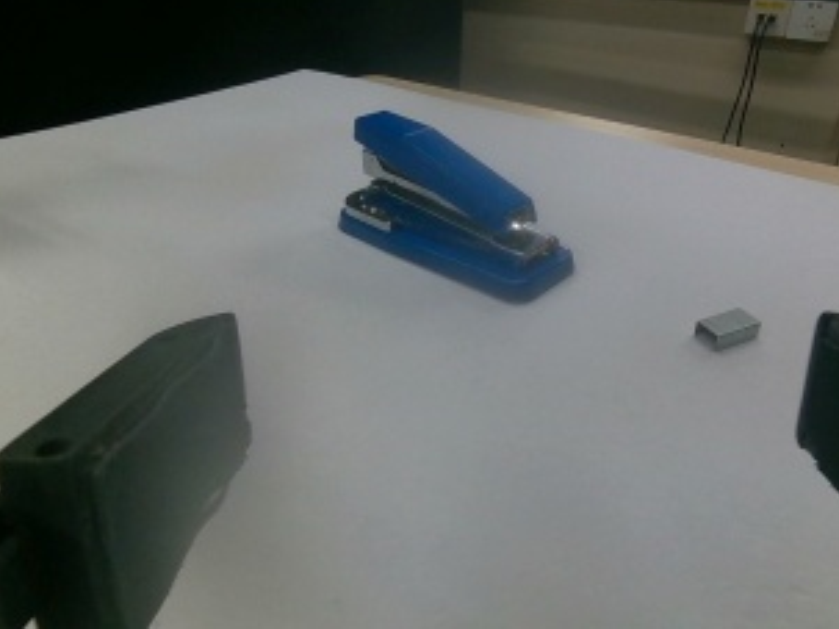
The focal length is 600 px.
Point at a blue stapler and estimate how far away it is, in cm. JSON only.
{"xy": [436, 209], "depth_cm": 30.8}
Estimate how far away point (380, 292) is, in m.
0.286
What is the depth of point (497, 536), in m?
0.174
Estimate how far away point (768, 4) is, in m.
1.285
